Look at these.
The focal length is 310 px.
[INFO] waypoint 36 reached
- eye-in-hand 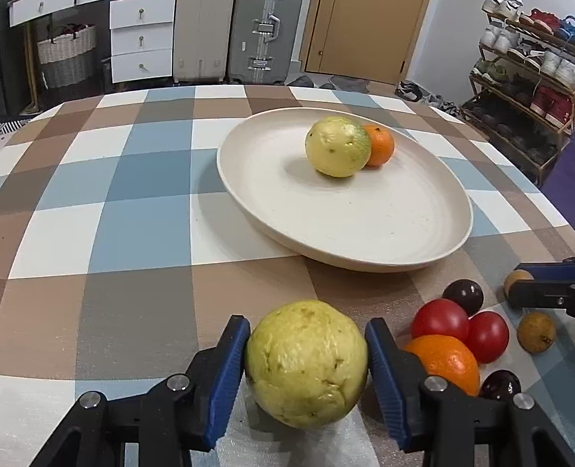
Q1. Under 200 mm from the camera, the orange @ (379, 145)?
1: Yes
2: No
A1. 2

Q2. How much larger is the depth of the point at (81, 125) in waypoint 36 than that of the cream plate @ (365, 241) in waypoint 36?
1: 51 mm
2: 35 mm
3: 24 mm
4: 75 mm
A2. 4

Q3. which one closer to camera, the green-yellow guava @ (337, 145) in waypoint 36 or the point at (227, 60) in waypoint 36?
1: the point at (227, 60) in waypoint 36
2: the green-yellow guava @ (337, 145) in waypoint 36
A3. 2

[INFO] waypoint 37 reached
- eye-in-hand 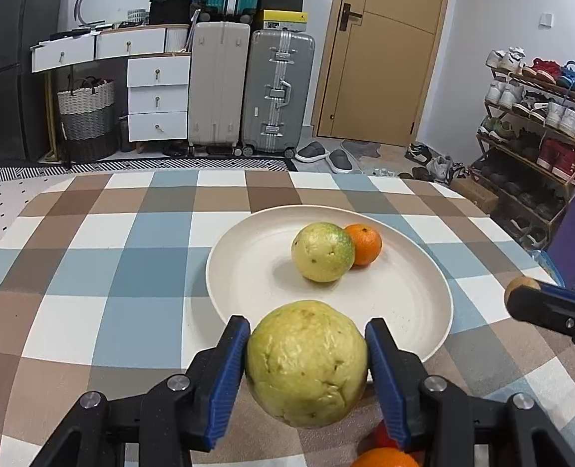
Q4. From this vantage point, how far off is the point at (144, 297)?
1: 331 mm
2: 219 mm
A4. 2

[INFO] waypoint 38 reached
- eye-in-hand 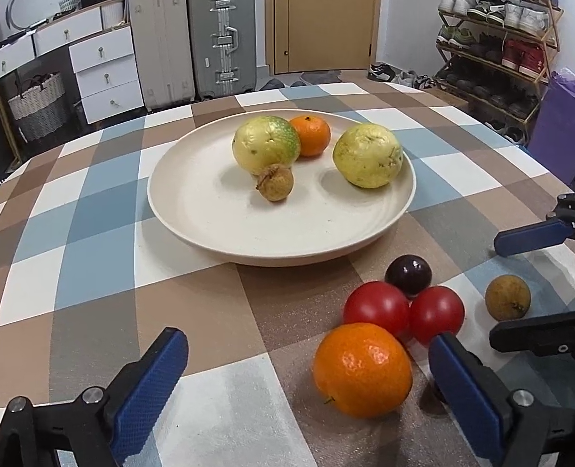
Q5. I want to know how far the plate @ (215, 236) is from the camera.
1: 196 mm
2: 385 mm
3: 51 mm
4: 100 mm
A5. 1

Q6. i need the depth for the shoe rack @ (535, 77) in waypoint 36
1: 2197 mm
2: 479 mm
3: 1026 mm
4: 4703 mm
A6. 3

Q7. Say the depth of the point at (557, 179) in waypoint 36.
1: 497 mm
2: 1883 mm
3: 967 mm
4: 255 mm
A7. 3

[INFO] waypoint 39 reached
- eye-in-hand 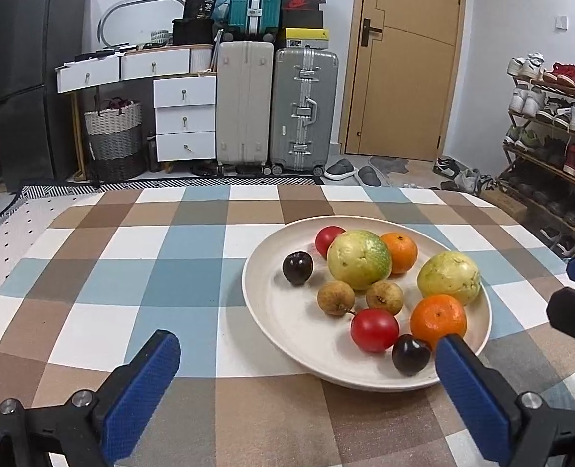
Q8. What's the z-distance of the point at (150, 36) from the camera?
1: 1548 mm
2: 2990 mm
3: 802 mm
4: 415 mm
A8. 1

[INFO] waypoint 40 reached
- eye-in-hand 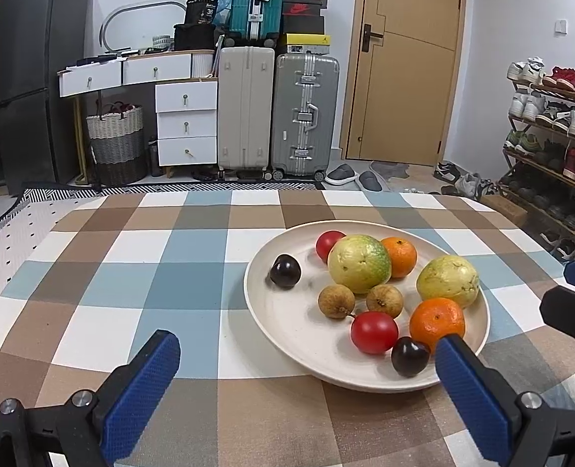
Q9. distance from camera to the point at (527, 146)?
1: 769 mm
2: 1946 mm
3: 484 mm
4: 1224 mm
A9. 4

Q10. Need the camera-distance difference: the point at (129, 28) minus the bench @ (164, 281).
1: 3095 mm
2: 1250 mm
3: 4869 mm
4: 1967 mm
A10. 2

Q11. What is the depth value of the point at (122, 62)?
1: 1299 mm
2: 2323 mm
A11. 1

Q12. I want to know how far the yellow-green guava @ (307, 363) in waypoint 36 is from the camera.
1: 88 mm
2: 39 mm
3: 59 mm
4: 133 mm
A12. 1

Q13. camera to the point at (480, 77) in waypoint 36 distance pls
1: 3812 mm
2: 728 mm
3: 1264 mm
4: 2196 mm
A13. 3

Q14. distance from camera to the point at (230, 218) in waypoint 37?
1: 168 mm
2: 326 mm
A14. 2

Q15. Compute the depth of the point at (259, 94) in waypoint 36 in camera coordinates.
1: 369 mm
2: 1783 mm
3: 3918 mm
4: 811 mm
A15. 1

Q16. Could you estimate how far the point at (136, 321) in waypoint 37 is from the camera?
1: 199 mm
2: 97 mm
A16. 1

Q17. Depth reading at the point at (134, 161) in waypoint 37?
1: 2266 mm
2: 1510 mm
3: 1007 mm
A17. 2

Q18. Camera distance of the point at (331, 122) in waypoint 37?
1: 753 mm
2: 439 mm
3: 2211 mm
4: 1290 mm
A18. 3

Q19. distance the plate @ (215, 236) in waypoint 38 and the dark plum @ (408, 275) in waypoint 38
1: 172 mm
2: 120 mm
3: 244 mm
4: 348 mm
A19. 2

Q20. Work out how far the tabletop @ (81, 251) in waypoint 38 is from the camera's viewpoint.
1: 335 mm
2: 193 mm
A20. 2

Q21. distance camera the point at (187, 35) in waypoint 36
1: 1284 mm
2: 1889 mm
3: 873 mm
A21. 1

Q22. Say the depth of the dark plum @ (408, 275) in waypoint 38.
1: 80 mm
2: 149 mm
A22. 2

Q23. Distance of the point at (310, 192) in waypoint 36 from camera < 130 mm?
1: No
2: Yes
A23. 1

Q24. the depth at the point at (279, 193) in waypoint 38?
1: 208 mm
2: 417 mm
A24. 1

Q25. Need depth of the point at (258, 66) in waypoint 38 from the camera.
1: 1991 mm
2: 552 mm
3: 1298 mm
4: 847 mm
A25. 1

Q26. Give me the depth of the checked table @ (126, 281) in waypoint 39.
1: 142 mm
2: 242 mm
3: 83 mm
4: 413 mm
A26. 2

